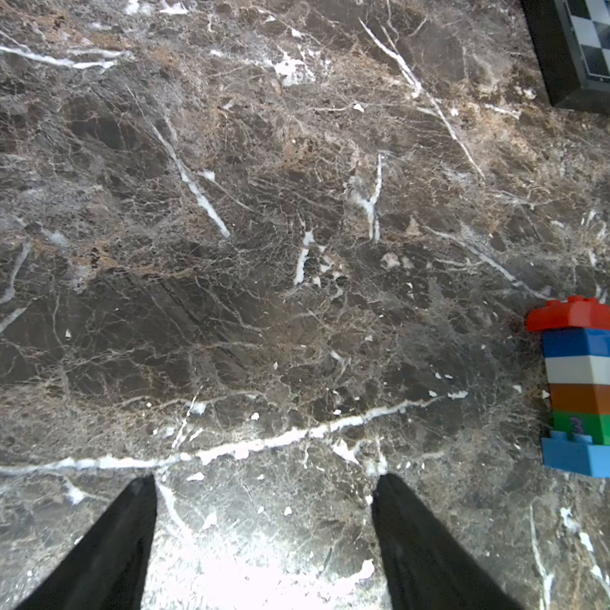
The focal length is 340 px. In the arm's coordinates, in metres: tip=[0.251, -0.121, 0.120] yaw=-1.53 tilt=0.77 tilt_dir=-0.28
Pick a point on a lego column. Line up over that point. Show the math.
Lego column: at (591, 446)
Where the gripper would land: (204, 439)
Offset right in the picture ≈ 0.258 m
Offset up in the picture ≈ -0.009 m
Picture right, in the arm's axes = (cos(yaw), sin(yaw)) = (cos(-1.53), sin(-1.53)) = (0.041, -0.999)
Picture up, in the arm's axes = (-sin(yaw), cos(yaw)) = (0.999, 0.041)
Move = offset right × picture right + offset up × picture up = 0.258 × (0.041, -0.999) + (-0.009) × (0.999, 0.041) = (0.002, -0.258) m
Goal = tip + move = (0.251, -0.121) + (0.002, -0.258) = (0.253, -0.379) m
Length of the move = √(0.002² + (-0.258)²) = 0.258 m
Lined up before moving (within 0.02 m)? 0.258 ≥ 0.02, so no
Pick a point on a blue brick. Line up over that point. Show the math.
Blue brick: at (568, 341)
Where the gripper would land: (204, 439)
Offset right in the picture ≈ 0.273 m
Offset up in the picture ≈ 0.060 m
Picture right, in the arm's axes = (cos(yaw), sin(yaw)) = (cos(-1.53), sin(-1.53)) = (0.041, -0.999)
Picture up, in the arm's axes = (-sin(yaw), cos(yaw)) = (0.999, 0.041)
Move = offset right × picture right + offset up × picture up = 0.273 × (0.041, -0.999) + 0.060 × (0.999, 0.041) = (0.071, -0.270) m
Goal = tip + move = (0.251, -0.121) + (0.071, -0.270) = (0.322, -0.391) m
Length of the move = √(0.071² + (-0.270)²) = 0.279 m
Lined up before moving (within 0.02 m)? 0.279 ≥ 0.02, so no
